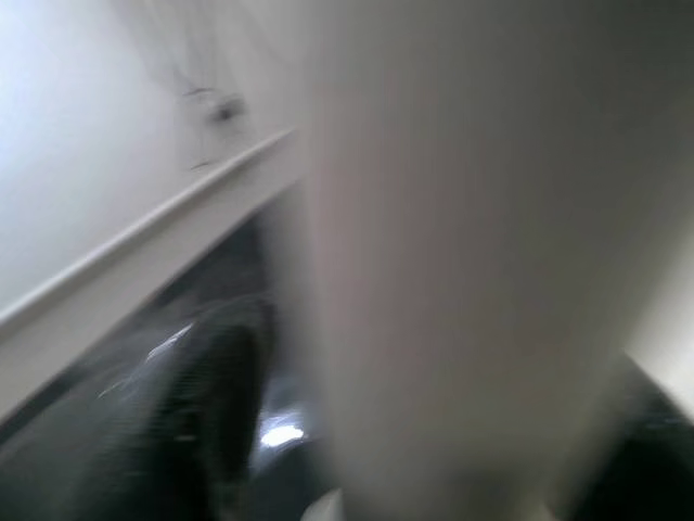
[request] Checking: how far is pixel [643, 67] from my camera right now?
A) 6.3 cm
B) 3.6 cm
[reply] A
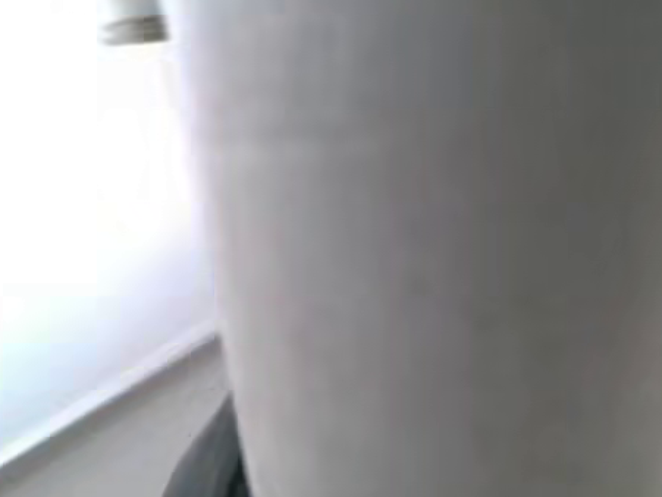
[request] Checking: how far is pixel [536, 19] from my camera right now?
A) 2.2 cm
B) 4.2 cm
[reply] B
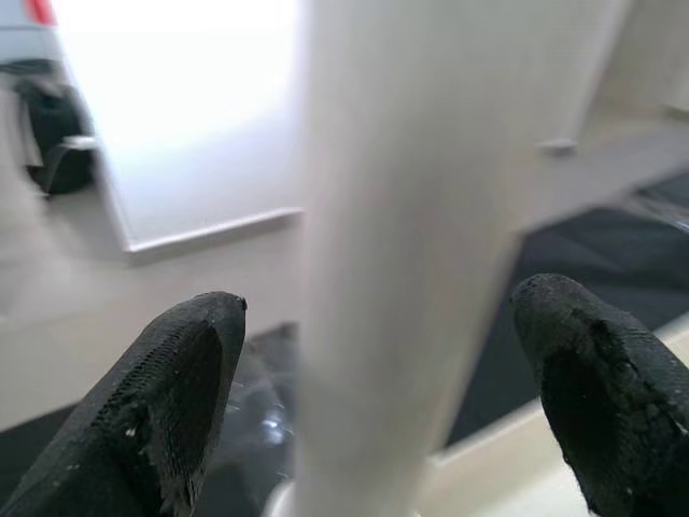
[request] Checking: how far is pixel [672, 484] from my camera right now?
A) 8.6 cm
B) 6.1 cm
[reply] B
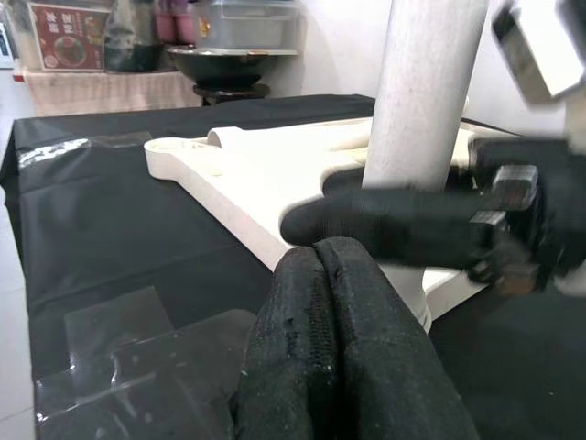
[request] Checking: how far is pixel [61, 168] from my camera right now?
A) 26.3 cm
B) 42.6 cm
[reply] B
